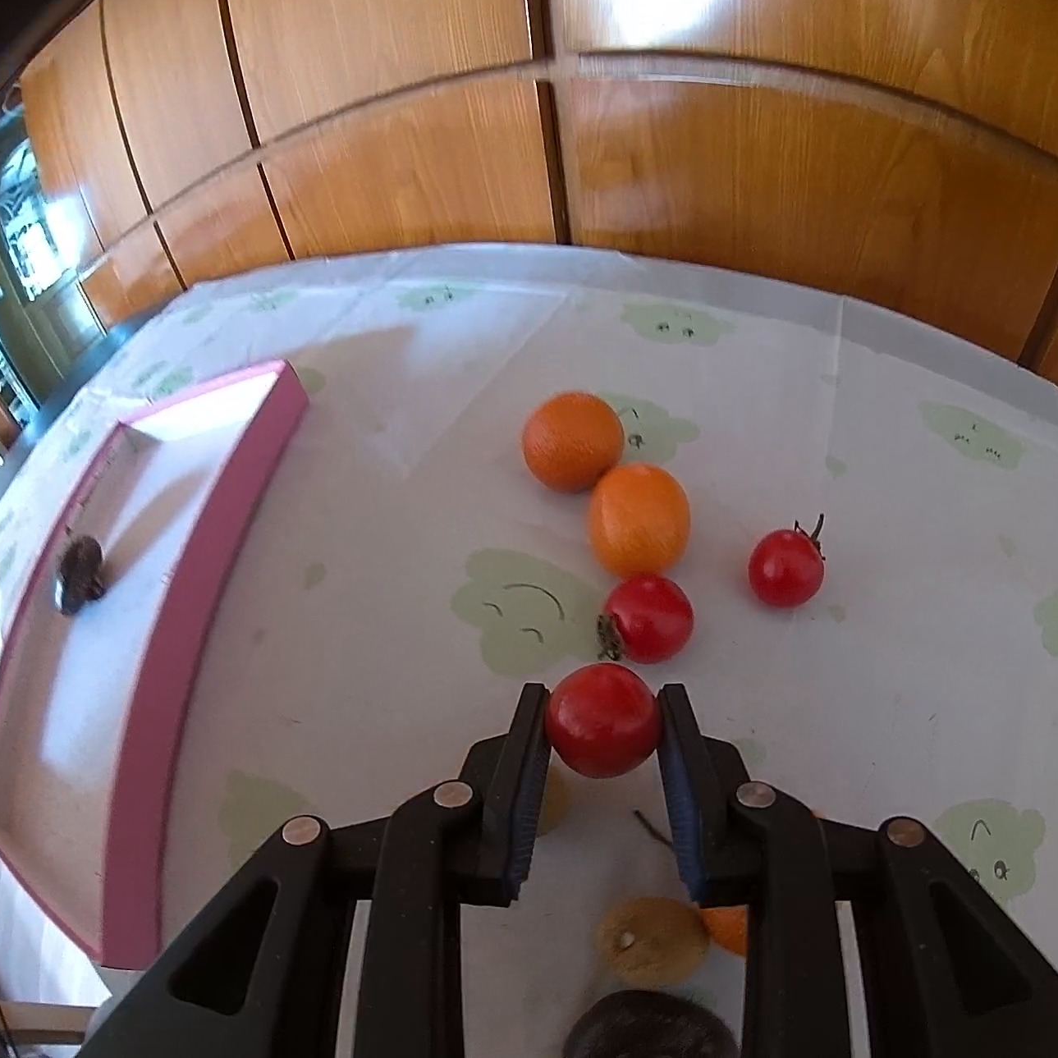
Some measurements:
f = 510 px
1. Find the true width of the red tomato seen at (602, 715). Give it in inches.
approximately 1.0in
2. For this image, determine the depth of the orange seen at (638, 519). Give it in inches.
approximately 6.4in
